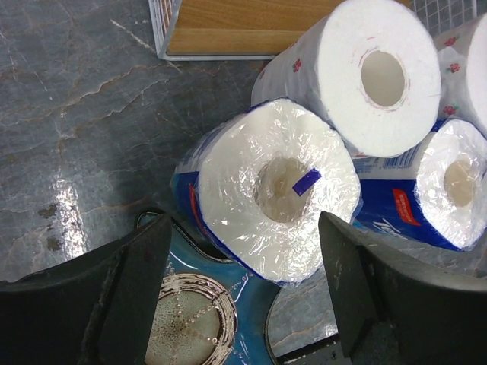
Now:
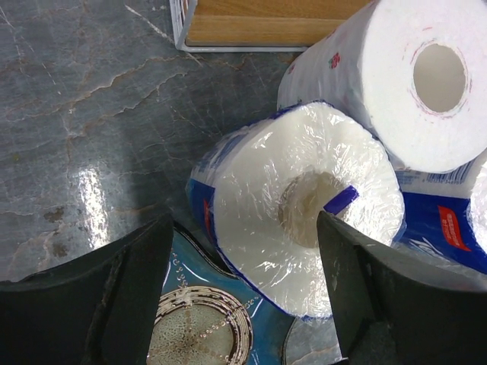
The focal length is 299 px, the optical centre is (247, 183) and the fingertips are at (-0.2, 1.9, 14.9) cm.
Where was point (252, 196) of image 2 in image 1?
[231, 177]
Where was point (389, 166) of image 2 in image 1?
[345, 152]
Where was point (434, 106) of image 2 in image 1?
[380, 101]
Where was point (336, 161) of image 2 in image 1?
[300, 148]
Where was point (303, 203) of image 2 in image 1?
[274, 184]
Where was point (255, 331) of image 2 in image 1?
[239, 315]
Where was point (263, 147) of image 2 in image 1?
[238, 136]
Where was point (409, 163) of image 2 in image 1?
[362, 149]
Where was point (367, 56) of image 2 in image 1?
[321, 61]
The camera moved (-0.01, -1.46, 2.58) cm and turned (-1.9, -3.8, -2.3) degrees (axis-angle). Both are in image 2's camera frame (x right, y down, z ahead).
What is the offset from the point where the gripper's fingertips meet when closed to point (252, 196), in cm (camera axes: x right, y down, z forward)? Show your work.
In image 1: (231, 177)
Lens distortion: small
Without the rotation = (231, 177) rotated by (1.9, 3.8, 2.3) degrees = (251, 167)
Parallax in y = 167 − 196 = -29 px
Pixels from centre = 167 − 183 = -16 px
Depth = (focal length × move down − pixels from centre × move ahead) / parallax = (299 × (-1.46) − (-16) × 2.58) / (-29) = (-436.54 − (-41.28)) / (-29) = -395.26 / (-29) = 13.6 cm
Right of the camera = (x − centre x) × depth / focal length = (252 − 247) × 13.6 / 299 = 0.2 cm
Down from the camera = (y − centre y) × depth / focal length = (196 − 183) × 13.6 / 299 = 0.6 cm
Offset = (right, down, depth) − fingertips = (0.2, 0.6, 13.6) − (-0.2, 1.9, 14.9) = (0.4, -1.3, -1.3) cm
Between the fingers? maybe
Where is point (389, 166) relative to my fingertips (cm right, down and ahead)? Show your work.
In image 1: (345, 152)
Lens distortion: small
Without the rotation = (345, 152) rotated by (1.9, 3.8, 2.3) degrees = (369, 146)
Parallax in x = 369 − 389 = -20 px
Pixels from centre = 369 − 247 = 122 px
Depth = (focal length × move right − pixels from centre × move ahead) / parallax = (299 × (-0.01) − 122 × 2.58) / (-20) = (-2.99 − 314.76) / (-20) = -317.75 / (-20) = 15.9 cm
Right of the camera = (x − centre x) × depth / focal length = (389 − 247) × 15.9 / 299 = 7.6 cm
Down from the camera = (y − centre y) × depth / focal length = (166 − 183) × 15.9 / 299 = -0.9 cm
Offset = (right, down, depth) − fingertips = (7.6, -0.9, 15.9) − (-0.2, 1.9, 14.9) = (7.8, -2.8, 1.0) cm
Between the fingers? no
